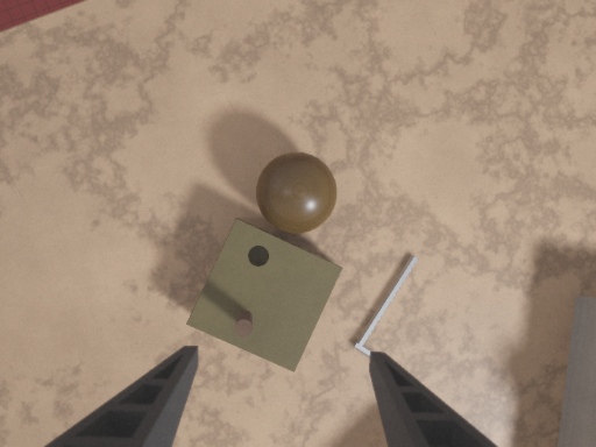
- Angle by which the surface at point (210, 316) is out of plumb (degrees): 90
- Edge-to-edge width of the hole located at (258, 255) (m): 0.014
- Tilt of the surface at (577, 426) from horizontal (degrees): 90
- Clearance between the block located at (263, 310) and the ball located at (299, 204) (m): 0.005
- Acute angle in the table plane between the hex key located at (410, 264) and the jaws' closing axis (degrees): 59
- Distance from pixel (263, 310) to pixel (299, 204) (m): 0.079
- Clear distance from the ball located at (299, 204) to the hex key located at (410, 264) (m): 0.076
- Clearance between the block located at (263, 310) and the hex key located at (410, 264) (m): 0.039
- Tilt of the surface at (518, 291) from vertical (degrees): 90
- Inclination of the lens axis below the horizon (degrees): 85
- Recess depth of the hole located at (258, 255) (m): 0.014
